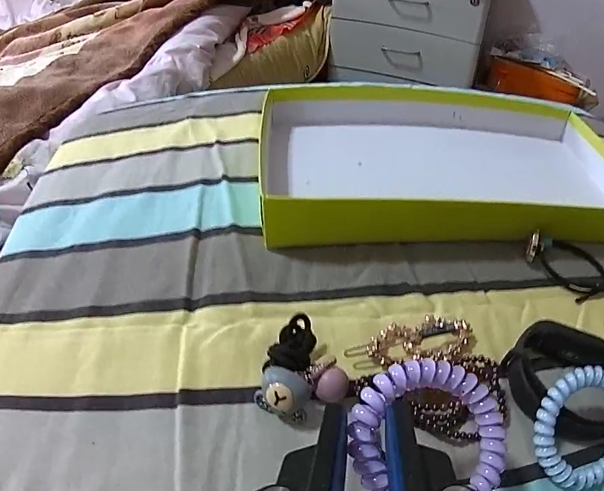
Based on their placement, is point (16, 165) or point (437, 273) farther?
point (16, 165)

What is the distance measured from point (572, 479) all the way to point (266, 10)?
112.7 centimetres

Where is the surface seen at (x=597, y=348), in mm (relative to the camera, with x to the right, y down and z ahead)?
(142, 46, 162)

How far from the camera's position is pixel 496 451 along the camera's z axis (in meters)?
0.11

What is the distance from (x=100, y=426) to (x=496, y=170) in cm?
30.5

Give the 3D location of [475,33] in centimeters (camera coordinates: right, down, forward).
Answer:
(39.0, -52.8, 86.4)

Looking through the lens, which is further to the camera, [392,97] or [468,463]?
[392,97]

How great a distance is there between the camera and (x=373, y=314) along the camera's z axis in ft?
0.65

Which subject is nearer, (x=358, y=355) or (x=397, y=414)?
(x=397, y=414)

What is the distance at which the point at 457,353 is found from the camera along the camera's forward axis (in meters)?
0.18

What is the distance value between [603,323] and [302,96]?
0.27m

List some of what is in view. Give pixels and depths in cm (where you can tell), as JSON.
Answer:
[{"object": "black band", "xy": [562, 360]}, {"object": "bear hair tie", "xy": [289, 383]}, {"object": "white nightstand", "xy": [412, 21], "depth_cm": 91.2}, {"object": "black cord bracelet", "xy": [576, 267]}, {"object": "purple spiral hair tie", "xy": [466, 390]}, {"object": "blue spiral hair tie", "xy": [583, 428]}]

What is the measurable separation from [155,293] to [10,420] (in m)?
0.10

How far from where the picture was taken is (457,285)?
212 millimetres

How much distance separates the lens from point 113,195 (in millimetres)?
275

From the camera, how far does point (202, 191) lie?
0.894ft

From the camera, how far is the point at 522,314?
197 mm

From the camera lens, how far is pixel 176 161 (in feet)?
0.99
